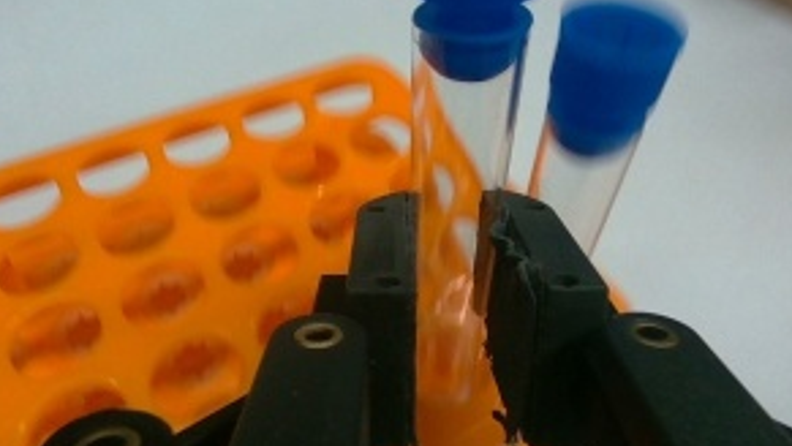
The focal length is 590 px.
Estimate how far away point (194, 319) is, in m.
0.125
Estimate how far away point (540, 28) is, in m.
0.298
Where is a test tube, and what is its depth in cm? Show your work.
Pixel: (621, 31)
Edge pixels: (551, 97), (639, 135)
Span in pixels = √((639 - 551)² + (135 - 97)²) = 96 px
Physical span ≈ 1.2 cm
Distance = focal length · physical span / span in pixels = 590 · 1.2 / 96 = 7.4 cm
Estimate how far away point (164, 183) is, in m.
0.151
